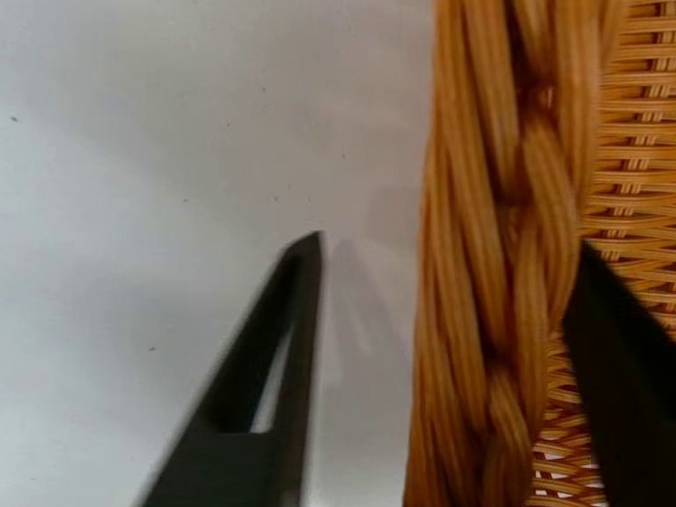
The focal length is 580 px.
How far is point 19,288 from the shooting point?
151mm

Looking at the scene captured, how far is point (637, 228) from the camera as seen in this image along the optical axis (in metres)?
0.16

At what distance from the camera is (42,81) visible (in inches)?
5.23

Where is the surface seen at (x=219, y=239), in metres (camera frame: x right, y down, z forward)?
(-0.030, -0.003, 0.151)

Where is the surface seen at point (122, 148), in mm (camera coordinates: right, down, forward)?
(-49, -24, 140)

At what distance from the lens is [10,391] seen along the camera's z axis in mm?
162

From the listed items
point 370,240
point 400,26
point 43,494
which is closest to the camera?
point 400,26

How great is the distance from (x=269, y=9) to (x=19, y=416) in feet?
0.41

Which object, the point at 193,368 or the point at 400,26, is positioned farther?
the point at 193,368

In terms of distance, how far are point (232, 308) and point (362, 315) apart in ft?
0.12

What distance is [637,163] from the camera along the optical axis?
154 millimetres

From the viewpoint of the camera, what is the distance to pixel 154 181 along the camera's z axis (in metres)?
0.14

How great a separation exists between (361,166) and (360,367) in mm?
61

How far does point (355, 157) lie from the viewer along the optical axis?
146 mm

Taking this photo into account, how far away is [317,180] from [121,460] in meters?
0.10

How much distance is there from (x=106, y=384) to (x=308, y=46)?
0.345 feet

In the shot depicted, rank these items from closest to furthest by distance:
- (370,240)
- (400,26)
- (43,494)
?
(400,26)
(370,240)
(43,494)

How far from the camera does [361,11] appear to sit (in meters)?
0.13

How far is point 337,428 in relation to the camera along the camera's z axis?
178mm

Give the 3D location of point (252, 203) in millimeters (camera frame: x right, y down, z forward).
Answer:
(-21, -12, 148)

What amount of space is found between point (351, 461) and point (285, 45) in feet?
0.41

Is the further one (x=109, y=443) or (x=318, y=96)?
(x=109, y=443)
